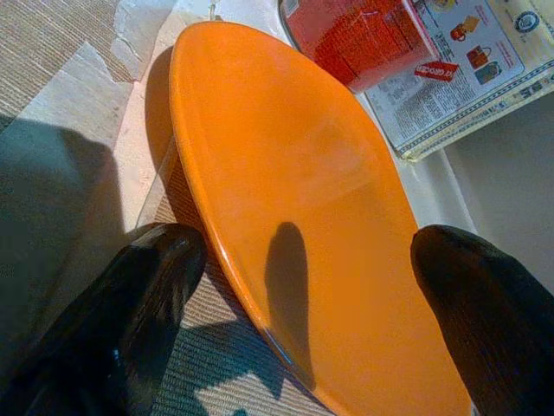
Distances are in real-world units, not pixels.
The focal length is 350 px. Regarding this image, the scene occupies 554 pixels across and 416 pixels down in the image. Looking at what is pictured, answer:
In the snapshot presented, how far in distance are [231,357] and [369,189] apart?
164 mm

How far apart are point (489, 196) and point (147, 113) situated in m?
0.414

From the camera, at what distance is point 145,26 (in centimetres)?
13.8

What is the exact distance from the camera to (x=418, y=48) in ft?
0.813

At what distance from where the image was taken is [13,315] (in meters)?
0.072

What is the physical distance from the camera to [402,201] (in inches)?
9.86

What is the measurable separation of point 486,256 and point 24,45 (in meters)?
0.128

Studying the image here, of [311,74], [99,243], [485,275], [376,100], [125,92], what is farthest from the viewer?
[376,100]

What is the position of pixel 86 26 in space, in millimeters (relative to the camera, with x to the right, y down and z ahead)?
(-64, -60, 114)

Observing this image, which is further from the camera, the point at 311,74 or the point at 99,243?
the point at 311,74

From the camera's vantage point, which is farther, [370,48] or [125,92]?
[370,48]

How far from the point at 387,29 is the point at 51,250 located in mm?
241

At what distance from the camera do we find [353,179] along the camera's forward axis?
233 mm

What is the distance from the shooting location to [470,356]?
2.93 inches

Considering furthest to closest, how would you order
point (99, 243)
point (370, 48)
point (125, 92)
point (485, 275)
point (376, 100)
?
point (376, 100) > point (370, 48) > point (125, 92) > point (99, 243) > point (485, 275)

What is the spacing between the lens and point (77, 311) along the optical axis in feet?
0.201

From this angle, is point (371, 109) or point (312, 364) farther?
point (371, 109)

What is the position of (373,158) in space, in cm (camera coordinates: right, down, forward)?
(6.7, -3.5, 25.1)

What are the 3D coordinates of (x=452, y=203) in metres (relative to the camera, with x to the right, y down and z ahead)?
(0.210, -0.005, 0.426)

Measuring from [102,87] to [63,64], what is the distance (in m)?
0.012

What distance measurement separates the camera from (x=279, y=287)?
12.4 centimetres

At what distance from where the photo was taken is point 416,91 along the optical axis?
36.3cm

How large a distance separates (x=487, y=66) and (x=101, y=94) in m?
0.340
